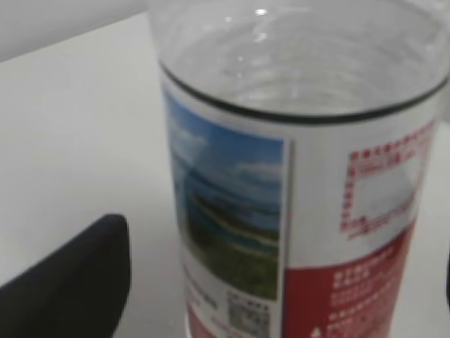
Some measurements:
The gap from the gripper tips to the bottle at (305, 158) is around 4 cm.
